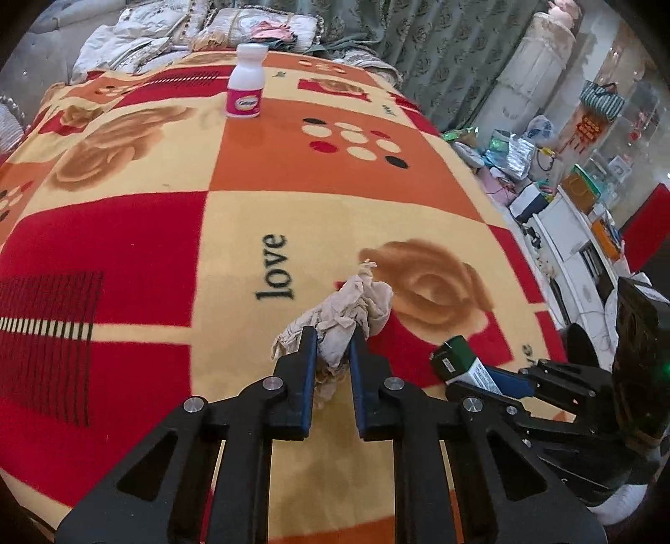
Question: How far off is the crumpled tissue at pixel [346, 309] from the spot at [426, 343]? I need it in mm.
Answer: 96

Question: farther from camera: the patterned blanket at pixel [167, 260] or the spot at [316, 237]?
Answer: spot at [316, 237]

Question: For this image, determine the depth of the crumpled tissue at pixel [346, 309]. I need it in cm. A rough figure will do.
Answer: 12

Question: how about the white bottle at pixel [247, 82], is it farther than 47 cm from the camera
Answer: no

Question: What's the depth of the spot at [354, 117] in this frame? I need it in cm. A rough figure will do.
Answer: 37

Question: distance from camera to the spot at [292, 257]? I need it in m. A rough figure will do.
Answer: 0.19

